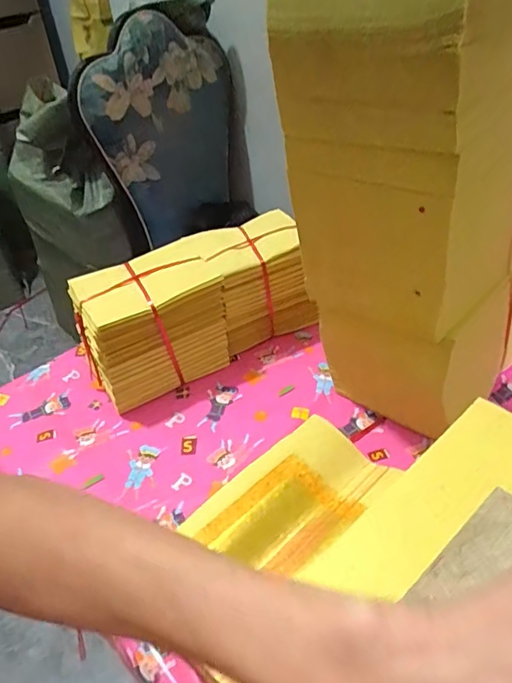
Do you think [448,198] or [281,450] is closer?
[448,198]

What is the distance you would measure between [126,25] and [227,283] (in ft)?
2.471

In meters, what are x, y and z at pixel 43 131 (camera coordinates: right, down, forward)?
(-0.573, -0.565, 1.397)

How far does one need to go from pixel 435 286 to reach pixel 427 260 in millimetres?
24

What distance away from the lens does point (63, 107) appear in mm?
1302

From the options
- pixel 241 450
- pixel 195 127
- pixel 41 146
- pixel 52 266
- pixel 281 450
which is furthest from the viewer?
pixel 52 266

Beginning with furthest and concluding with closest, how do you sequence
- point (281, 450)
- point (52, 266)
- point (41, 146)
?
point (52, 266)
point (41, 146)
point (281, 450)

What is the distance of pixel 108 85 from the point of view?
1.163 meters

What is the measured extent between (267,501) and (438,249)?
0.852ft

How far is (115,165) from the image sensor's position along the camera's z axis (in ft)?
3.943

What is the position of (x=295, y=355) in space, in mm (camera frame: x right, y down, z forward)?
(54, 19, 715)

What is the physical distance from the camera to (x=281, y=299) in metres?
0.707

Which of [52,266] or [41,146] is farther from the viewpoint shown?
[52,266]

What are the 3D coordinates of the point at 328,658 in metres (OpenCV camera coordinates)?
(0.026, 0.112, 0.183)

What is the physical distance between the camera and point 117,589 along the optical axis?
22.2 cm

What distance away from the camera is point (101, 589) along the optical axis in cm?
22.4

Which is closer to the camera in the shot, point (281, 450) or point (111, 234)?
point (281, 450)

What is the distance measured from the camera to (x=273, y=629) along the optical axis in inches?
7.58

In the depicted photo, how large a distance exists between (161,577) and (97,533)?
0.039 metres

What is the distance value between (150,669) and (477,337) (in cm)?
42.6

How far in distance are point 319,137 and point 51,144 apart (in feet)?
4.160

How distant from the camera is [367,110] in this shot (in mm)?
379

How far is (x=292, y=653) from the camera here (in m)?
0.187
